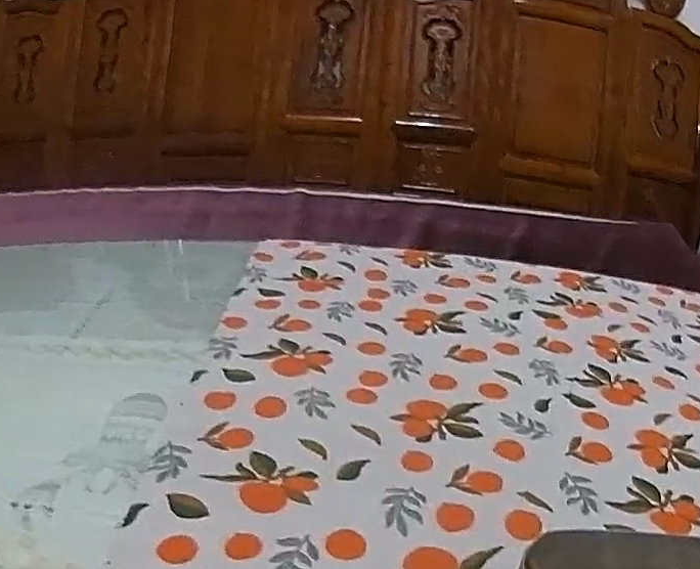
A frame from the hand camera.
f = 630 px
| range to the surface at column 329, row 282 | 2.0 ft |
| 3D dist the surface at column 26, row 241 to the surface at column 329, row 282 | 2.3 ft |
| measured depth of the surface at column 26, row 241 | 3.4 ft |
| dist the surface at column 227, row 96 to the surface at column 283, row 75 | 0.4 ft |
| sensor-to-surface at column 600, row 77 distance | 4.0 ft |
| proximity winner the surface at column 283, row 75 vs the surface at column 349, row 545 | the surface at column 349, row 545 |
| dist the surface at column 349, row 545 to the surface at column 212, row 95 | 3.8 ft |
| estimated depth of the surface at column 227, row 96 | 4.2 ft |
